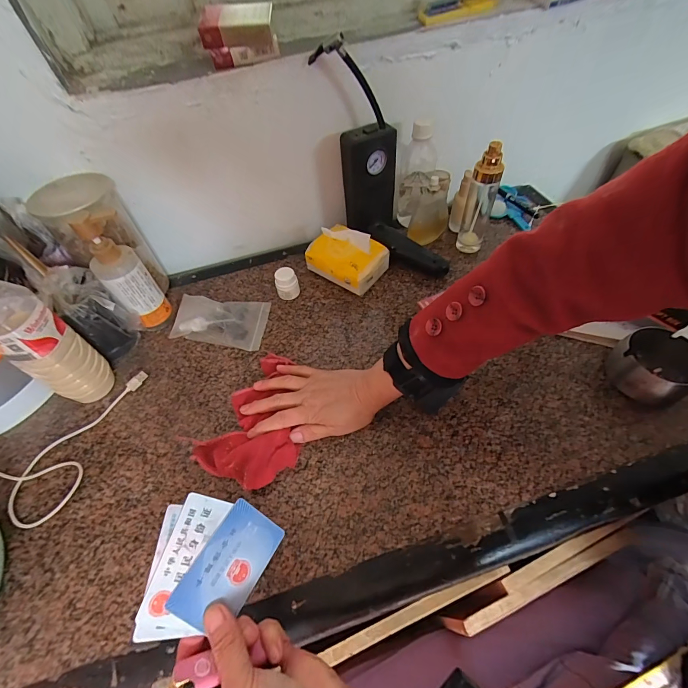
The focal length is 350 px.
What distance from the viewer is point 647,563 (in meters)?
0.626

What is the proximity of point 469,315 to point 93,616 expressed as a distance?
18.39 inches

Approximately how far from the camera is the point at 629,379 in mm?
419

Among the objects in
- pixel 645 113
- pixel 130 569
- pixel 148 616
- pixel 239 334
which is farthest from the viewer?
pixel 645 113

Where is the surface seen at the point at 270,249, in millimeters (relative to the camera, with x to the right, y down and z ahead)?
(-147, -189, 688)

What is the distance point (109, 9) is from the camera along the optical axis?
46.8 centimetres

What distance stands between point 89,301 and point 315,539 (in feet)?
1.357

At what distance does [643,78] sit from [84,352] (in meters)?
1.035

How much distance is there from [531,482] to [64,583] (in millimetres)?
508

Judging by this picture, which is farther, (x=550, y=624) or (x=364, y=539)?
(x=550, y=624)

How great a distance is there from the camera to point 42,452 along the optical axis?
0.446 meters

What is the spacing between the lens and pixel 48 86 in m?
0.420

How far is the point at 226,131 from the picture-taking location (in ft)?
1.681

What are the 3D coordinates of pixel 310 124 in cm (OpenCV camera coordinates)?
(-5.3, -34.4, 54.2)

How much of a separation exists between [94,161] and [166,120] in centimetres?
11.9

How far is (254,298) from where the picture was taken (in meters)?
0.586

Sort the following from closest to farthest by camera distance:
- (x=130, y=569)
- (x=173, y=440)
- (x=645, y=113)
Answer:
(x=130, y=569), (x=173, y=440), (x=645, y=113)

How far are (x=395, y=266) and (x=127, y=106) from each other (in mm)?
440

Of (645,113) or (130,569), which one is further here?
(645,113)

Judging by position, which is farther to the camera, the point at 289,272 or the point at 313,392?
the point at 289,272

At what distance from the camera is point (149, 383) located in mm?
495

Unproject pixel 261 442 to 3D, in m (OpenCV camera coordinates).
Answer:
(-0.096, 0.115, 0.402)

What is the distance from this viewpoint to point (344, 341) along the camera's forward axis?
519mm
